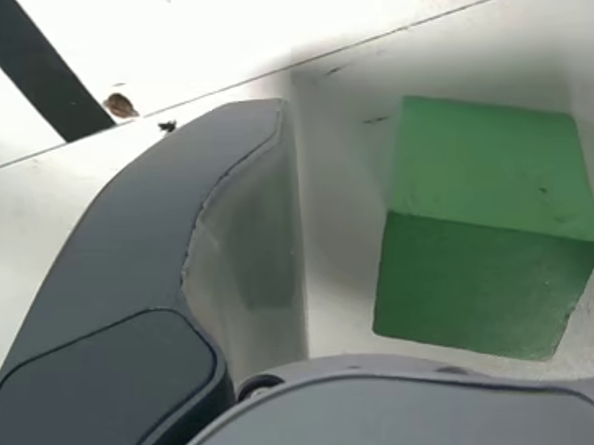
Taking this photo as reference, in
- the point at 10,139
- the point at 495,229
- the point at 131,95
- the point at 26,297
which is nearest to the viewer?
the point at 495,229

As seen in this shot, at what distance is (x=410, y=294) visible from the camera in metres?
0.123

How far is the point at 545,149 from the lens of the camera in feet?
0.424

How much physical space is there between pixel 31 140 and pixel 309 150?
83mm

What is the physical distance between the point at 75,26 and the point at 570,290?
12.5 centimetres

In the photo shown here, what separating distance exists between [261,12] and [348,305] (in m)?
0.103

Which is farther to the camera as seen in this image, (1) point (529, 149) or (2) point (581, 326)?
(2) point (581, 326)

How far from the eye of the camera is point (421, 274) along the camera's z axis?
4.72 inches

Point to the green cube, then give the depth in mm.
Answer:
(488, 220), 112 mm

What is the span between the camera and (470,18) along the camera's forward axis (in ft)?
0.426

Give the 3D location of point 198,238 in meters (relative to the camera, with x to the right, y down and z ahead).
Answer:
(-0.013, 0.002, 0.086)

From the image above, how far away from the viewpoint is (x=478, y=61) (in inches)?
5.37

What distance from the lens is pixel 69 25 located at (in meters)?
0.151

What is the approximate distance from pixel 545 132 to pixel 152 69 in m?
0.094

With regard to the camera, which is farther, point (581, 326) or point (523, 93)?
point (581, 326)

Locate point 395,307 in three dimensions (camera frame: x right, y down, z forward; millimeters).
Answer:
(19, 16, 126)

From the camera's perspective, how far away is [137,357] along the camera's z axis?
71 mm

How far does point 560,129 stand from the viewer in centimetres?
13.6
